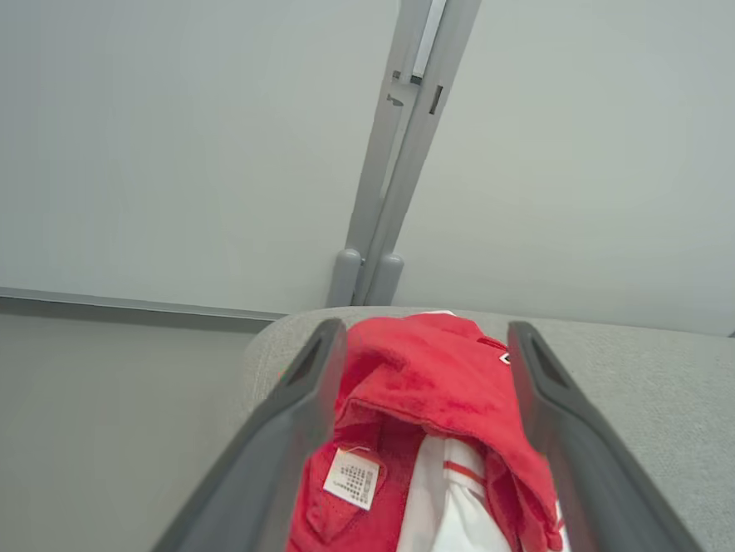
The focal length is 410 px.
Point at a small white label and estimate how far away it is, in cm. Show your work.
Location: (352, 477)
Opposite edges: (329, 469), (375, 488)
Apparent size = √((375 − 329)² + (488 − 469)²) = 50 px
Actual size ≈ 2.6 cm
Distance from the camera = focal length × actual size ÷ apparent size = 410 × 2.6 ÷ 50 = 21.3 cm
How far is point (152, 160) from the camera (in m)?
0.51
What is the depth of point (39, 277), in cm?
58.7
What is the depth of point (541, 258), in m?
0.73
